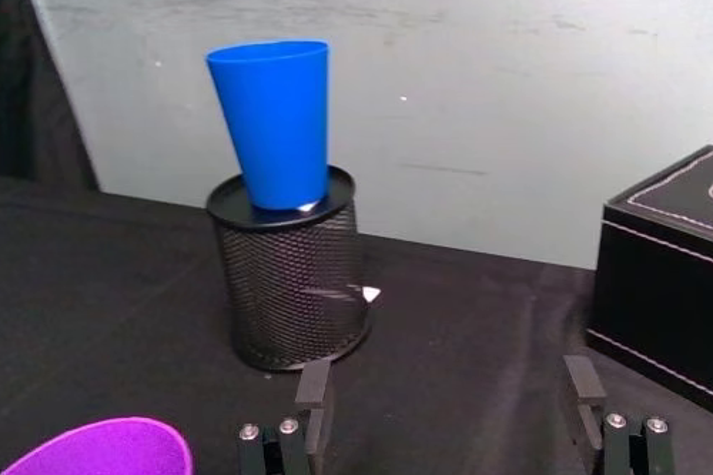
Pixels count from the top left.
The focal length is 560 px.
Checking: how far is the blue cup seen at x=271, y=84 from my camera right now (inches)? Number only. 10.6
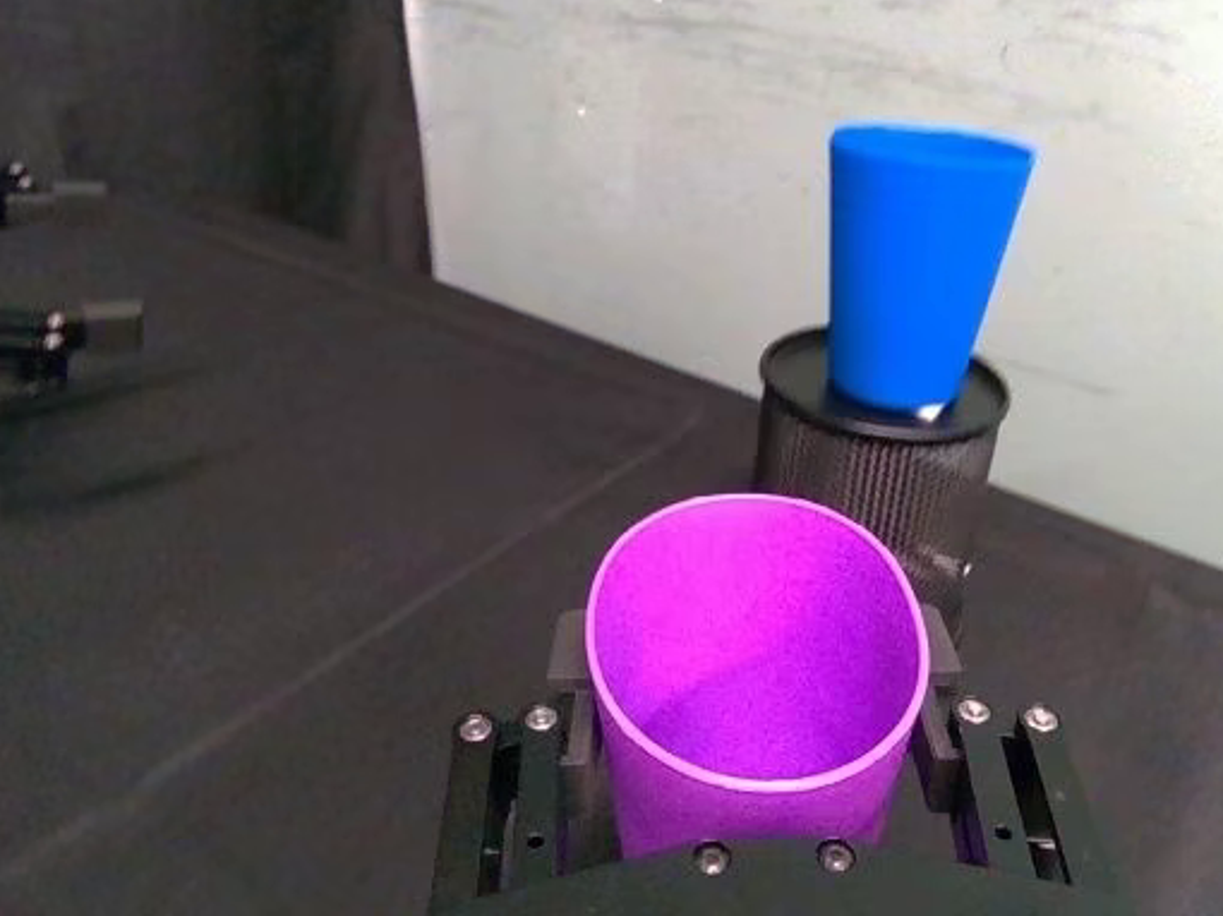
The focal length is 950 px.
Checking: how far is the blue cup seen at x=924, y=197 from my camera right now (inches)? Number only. 10.7
